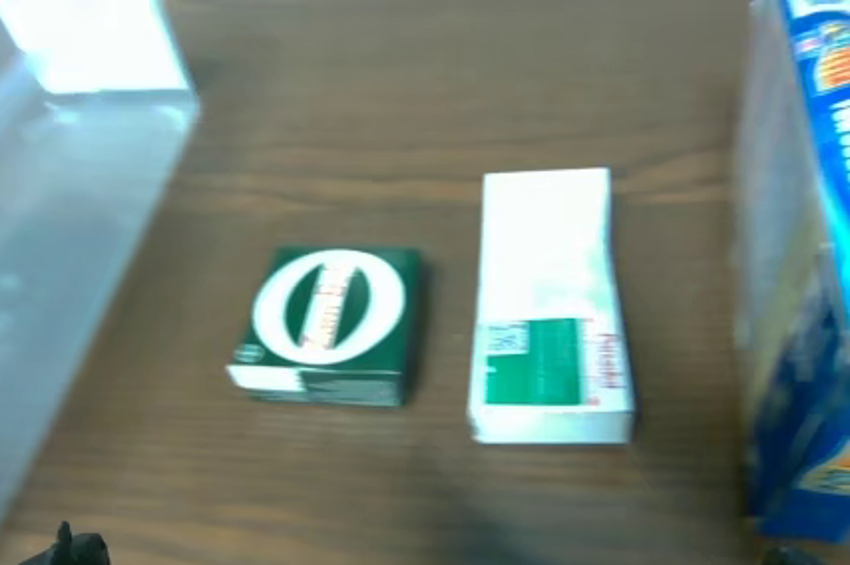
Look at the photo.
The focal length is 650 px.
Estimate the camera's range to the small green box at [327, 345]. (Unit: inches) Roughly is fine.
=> 9 inches
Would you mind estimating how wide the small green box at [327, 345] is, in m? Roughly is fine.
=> 0.06 meters
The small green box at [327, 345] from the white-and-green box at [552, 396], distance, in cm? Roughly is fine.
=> 8 centimeters
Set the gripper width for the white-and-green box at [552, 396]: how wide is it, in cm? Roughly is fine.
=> 5 centimeters
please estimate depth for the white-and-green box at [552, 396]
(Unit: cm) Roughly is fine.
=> 21 centimeters
